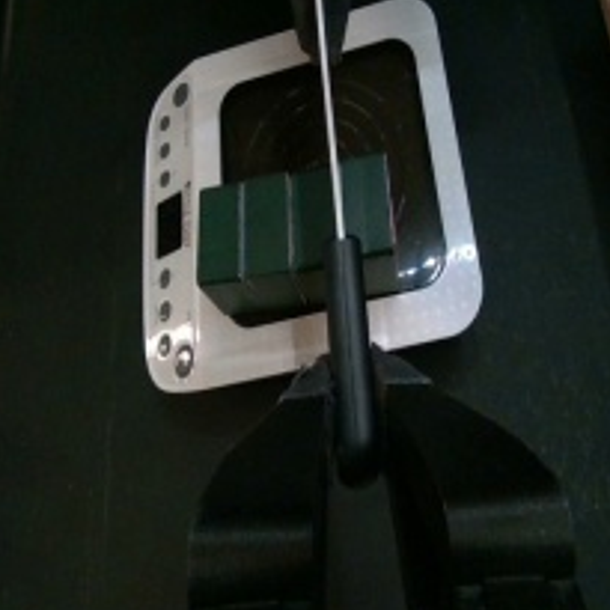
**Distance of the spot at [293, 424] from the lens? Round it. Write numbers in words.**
Ten centimetres.

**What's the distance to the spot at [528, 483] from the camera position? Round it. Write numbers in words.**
Seven centimetres.

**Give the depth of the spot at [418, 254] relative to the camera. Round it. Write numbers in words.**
Twenty-four centimetres.

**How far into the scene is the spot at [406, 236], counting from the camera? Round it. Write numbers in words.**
Twenty-four centimetres.

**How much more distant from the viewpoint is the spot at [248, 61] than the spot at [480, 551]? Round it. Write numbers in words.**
Twenty-two centimetres.

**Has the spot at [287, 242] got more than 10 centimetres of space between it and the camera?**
Yes.

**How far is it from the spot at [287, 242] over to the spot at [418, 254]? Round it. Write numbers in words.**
Seven centimetres.

